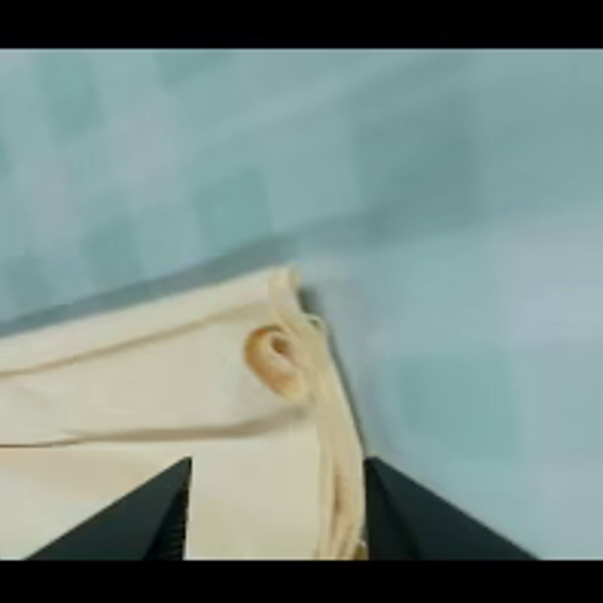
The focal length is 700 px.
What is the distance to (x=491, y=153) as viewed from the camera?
0.688 feet

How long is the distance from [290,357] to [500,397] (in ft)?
0.273

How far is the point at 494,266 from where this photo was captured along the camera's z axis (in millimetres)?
218

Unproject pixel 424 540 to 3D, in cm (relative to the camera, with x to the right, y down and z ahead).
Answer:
(2.6, 5.0, 14.4)

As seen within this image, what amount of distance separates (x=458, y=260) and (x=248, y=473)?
14.2cm

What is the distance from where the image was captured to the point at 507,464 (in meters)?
0.235

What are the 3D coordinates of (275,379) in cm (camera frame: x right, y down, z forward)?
(-1.0, 3.1, 27.7)

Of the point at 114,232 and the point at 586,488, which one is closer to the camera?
the point at 586,488

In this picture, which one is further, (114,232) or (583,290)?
(114,232)

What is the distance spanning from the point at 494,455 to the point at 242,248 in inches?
4.84

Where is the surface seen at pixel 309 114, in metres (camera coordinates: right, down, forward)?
(0.002, -0.064, 0.243)

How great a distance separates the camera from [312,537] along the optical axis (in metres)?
0.291

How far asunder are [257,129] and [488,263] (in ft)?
0.322

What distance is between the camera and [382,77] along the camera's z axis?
22.4 cm

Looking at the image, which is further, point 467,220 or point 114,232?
point 114,232

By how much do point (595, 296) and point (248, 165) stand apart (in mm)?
131

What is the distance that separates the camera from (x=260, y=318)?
0.275 m

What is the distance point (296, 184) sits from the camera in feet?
0.835

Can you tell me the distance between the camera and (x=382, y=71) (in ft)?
0.734

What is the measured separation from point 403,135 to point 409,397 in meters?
0.091

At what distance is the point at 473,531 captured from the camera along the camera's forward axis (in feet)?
0.472
